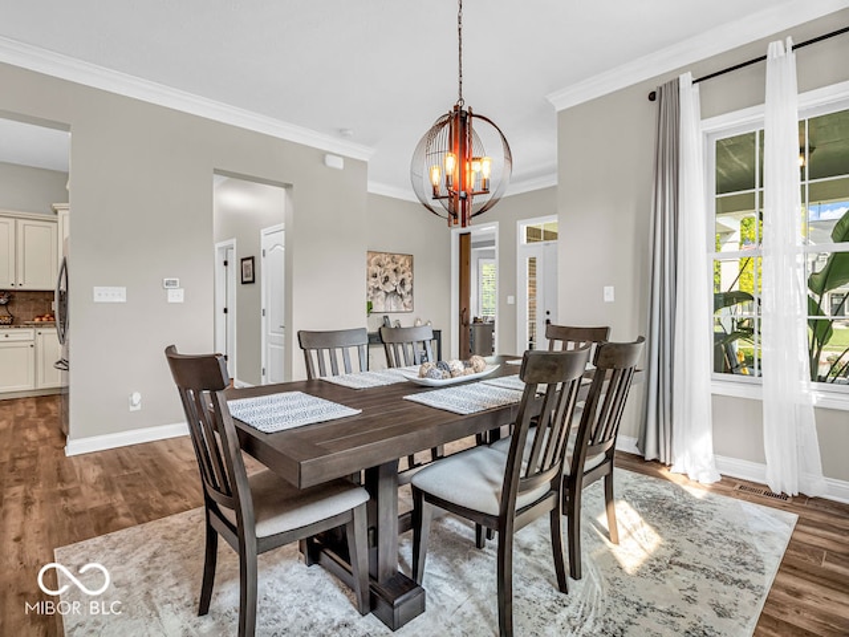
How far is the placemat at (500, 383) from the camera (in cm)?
218.6
